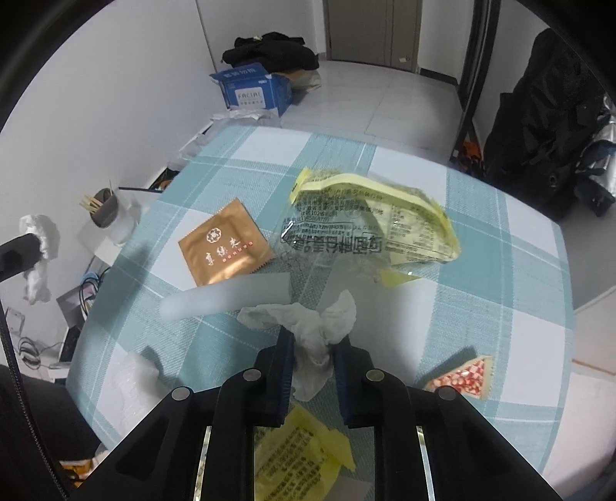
<question>The surface at <380, 165> and the glossy yellow wrapper near <400, 216>: which is further from the camera?</question>
<answer>The surface at <380, 165></answer>
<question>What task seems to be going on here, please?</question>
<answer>Clearing litter off a table</answer>
<question>At what distance from the camera does the brown sachet near <223, 243> appear?</question>
<answer>0.170 metres</answer>
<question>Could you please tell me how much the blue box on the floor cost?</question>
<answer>I'm sorry, but the photo can't tell me what the blue box cost.</answer>
<question>Between the surface at <181, 114> and the surface at <388, 350>, what's closest to the camera?</question>
<answer>The surface at <388, 350></answer>
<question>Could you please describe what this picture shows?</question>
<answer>A black gripper holds a crumpled white tissue over a table with a teal and white checked cover, where several wrappers and other bits of litter are scattered.</answer>
